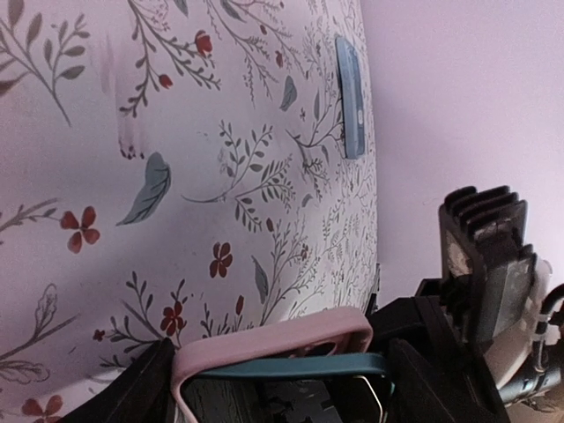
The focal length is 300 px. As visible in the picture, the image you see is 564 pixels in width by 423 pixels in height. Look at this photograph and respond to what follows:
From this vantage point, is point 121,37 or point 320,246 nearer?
point 121,37

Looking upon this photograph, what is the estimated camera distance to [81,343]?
6.6cm

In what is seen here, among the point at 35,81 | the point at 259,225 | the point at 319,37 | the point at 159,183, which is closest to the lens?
the point at 35,81

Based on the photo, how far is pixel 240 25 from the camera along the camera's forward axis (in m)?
0.13

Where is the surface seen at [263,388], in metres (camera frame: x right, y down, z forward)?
(-0.005, 0.055, 0.081)

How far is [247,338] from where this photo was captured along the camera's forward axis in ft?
0.28

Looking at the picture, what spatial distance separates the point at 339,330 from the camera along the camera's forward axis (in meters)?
0.09

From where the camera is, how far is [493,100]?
0.50 meters

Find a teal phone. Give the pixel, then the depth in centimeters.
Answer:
(291, 366), 7.8 centimeters

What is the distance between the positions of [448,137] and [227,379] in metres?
0.65

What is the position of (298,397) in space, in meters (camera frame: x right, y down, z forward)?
(0.006, 0.059, 0.081)

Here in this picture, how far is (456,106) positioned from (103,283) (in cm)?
67.7

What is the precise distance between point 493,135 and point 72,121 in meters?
0.70

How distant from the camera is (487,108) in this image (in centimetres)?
51.4

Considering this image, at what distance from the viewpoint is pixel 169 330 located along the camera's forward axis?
9.9cm

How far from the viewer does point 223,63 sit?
0.12 metres

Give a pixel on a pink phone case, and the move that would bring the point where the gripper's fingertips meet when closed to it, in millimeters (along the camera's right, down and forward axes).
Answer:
(273, 340), offset (-2, -12, -9)

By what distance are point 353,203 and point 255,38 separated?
0.28 meters

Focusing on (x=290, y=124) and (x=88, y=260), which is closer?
(x=88, y=260)
